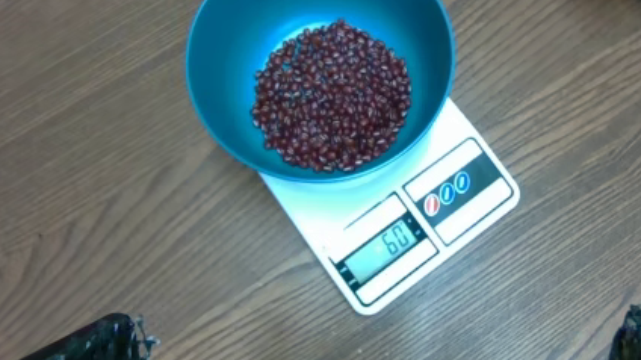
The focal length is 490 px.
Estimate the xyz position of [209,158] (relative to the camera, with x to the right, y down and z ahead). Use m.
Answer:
(-0.087, -0.018, 0.406)

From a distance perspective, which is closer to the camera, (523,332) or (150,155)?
(523,332)

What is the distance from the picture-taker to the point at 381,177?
0.363 m

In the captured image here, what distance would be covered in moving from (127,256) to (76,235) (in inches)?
1.77

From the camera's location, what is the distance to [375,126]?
347 millimetres

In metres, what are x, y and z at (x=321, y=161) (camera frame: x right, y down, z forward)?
(0.002, -0.013, 0.343)

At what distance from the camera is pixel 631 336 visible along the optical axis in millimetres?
85

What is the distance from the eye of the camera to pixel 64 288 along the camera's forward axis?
1.291ft

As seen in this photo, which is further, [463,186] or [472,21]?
[472,21]

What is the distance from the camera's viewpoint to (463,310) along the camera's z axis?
1.165ft

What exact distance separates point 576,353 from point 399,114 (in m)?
0.217

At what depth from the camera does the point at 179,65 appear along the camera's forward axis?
0.430 metres

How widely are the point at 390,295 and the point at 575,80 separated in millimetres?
235

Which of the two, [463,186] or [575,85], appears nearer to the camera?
[463,186]

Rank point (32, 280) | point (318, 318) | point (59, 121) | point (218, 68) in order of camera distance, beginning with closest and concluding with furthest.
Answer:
point (218, 68) < point (318, 318) < point (32, 280) < point (59, 121)

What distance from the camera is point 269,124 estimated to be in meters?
0.359

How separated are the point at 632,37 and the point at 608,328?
0.246m

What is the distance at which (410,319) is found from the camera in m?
0.358

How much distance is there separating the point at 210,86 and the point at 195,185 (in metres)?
0.099

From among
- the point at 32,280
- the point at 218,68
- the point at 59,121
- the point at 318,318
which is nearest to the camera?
the point at 218,68

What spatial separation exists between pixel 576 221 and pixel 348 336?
0.641ft

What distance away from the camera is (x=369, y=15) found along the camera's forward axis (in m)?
0.364

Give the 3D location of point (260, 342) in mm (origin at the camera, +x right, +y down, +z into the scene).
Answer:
(-42, 118, 367)
